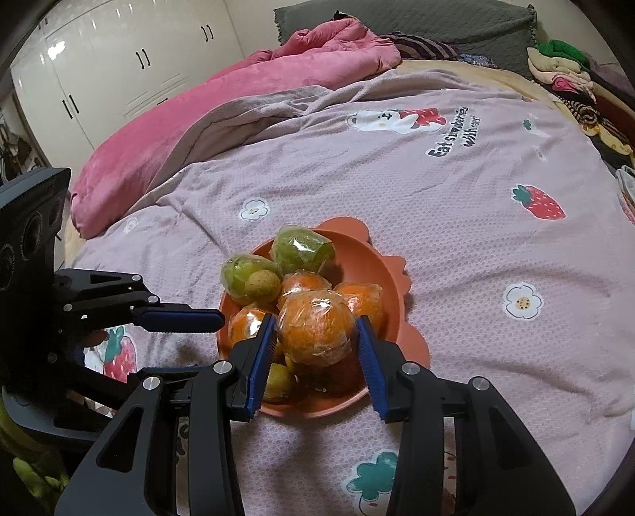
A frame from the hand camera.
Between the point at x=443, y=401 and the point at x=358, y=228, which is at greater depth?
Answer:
The point at x=358, y=228
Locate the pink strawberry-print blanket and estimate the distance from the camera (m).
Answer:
x=456, y=237, 0.177 m
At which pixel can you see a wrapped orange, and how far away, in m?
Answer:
x=315, y=337, 0.100 m
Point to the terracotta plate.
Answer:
x=392, y=286
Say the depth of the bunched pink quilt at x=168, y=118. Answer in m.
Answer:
0.373 m
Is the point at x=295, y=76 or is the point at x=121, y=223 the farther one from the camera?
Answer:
The point at x=295, y=76
